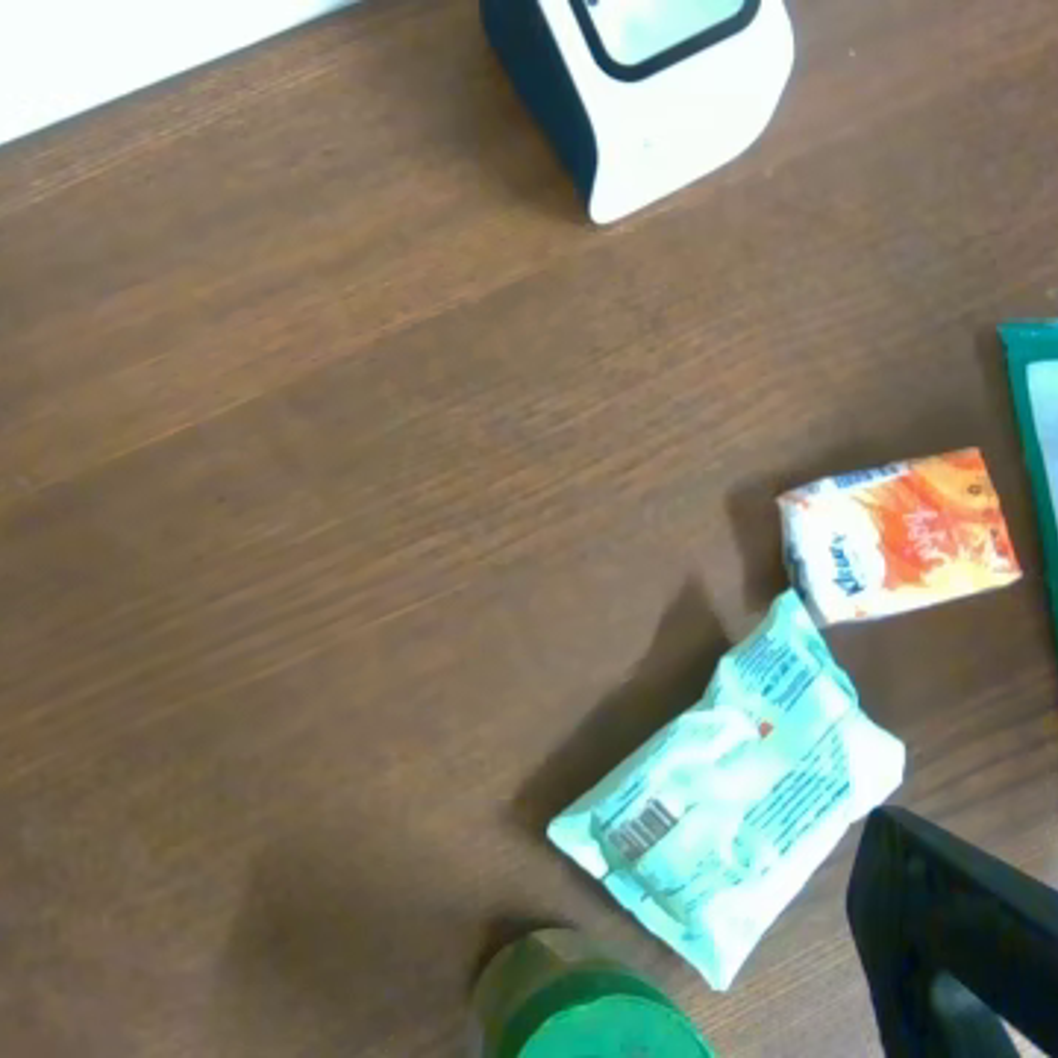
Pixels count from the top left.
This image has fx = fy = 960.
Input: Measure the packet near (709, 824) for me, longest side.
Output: It's 11.2cm long.
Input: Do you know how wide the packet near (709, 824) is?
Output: Maybe 6.8cm.
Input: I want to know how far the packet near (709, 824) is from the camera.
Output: Estimated at 34.0cm.
